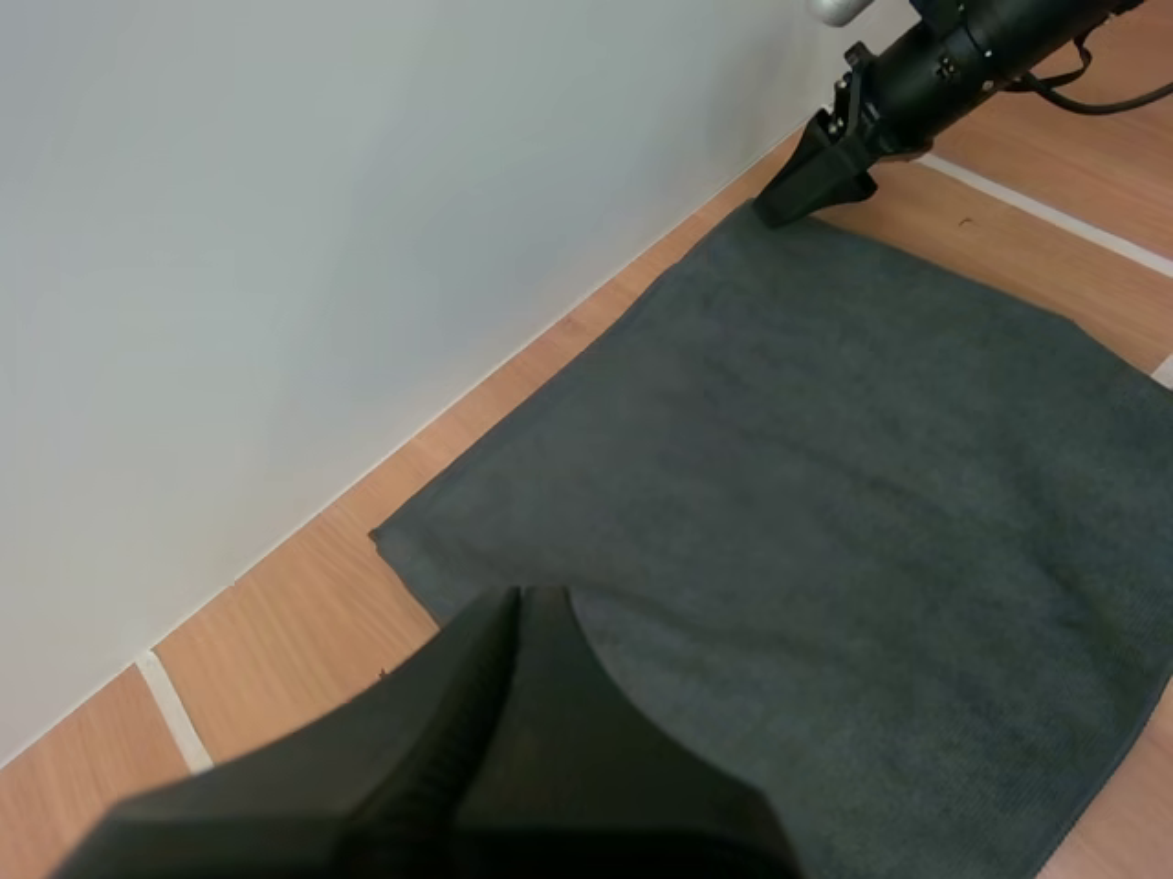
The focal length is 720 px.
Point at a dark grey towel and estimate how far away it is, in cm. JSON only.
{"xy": [845, 495], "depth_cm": 39.6}
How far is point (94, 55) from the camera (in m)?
0.24
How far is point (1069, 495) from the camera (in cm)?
37.1
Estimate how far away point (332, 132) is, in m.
0.31
